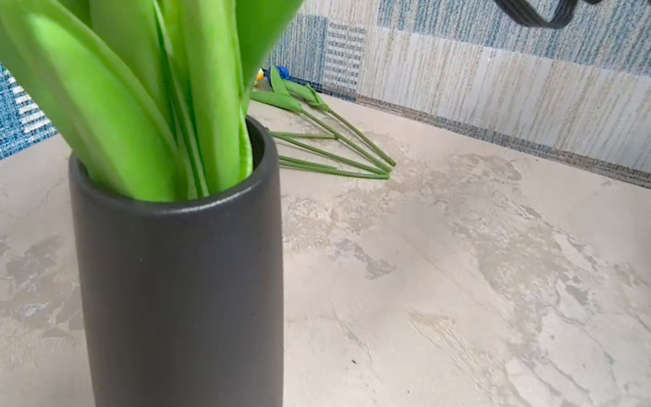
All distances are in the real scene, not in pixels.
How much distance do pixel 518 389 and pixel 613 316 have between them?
12.9cm

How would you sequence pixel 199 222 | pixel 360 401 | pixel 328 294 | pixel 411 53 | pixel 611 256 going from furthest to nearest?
pixel 411 53 > pixel 611 256 > pixel 328 294 > pixel 360 401 > pixel 199 222

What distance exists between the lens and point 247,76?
0.373 feet

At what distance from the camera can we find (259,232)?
13.2cm

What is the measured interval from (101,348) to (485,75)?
65.5cm

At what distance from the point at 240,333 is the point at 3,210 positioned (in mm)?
419

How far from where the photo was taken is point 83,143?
100mm

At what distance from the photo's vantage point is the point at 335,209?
0.494m

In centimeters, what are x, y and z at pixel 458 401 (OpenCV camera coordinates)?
(8.8, 12.9, 33.5)

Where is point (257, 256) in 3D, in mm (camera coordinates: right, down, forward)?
(-22, 15, 134)

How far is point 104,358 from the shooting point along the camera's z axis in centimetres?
14.0

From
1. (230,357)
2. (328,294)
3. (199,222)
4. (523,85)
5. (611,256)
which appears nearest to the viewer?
(199,222)

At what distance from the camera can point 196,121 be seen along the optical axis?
0.360 ft

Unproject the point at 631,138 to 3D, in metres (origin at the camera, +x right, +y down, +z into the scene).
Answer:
(0.375, -0.078, 0.644)

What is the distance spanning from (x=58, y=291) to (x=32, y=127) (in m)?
0.322

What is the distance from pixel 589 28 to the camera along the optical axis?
0.605 metres

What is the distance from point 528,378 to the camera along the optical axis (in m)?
0.360

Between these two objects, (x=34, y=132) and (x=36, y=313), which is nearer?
(x=36, y=313)

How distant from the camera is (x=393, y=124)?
2.210 ft

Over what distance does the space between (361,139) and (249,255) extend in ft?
1.671

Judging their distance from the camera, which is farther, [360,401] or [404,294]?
[404,294]

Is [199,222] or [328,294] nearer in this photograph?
[199,222]

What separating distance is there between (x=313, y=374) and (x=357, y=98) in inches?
21.52
